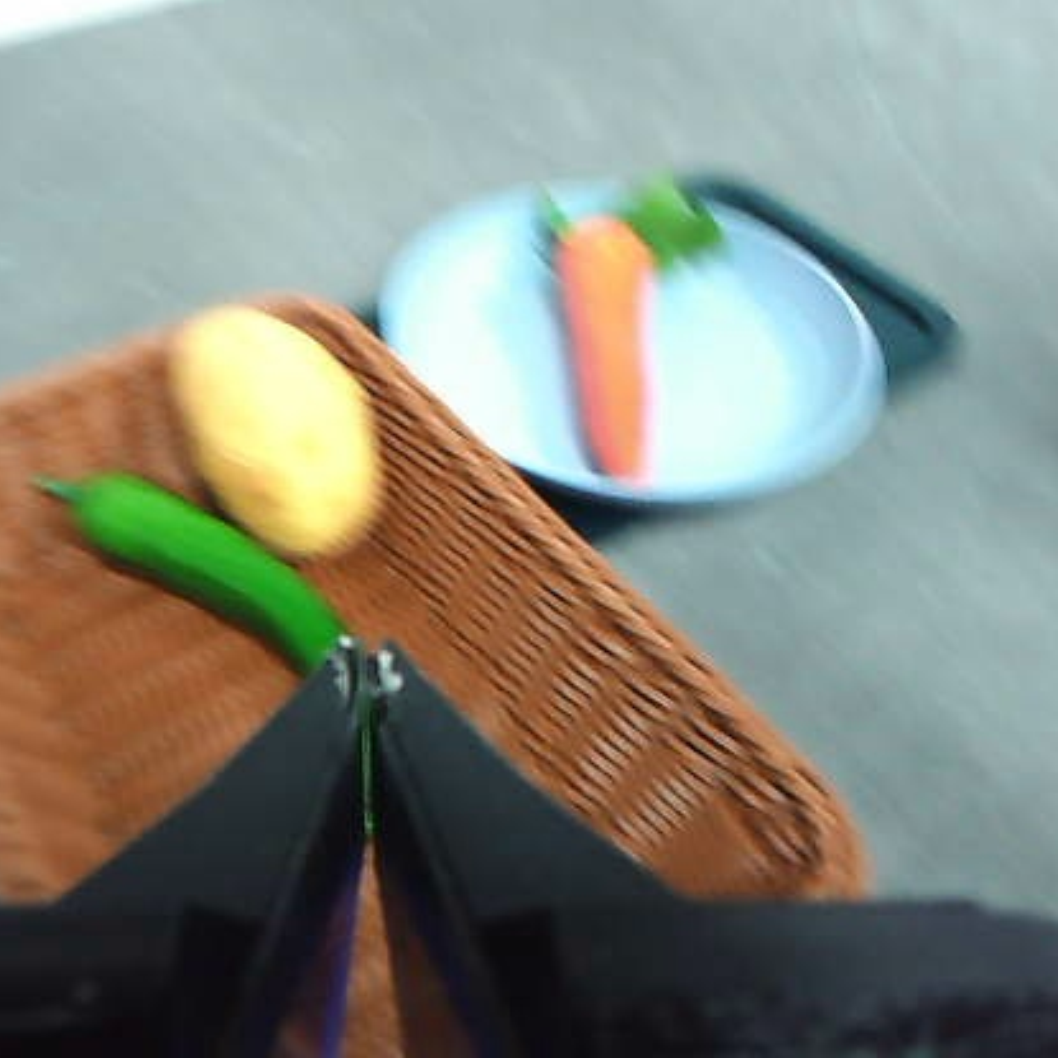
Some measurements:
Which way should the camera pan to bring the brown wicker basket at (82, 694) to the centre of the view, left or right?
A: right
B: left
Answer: B
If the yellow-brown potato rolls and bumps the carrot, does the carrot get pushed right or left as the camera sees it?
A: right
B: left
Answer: A
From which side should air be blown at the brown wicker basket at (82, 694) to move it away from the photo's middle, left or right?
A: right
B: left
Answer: A
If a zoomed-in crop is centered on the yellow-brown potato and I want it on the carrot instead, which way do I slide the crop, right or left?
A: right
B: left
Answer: A
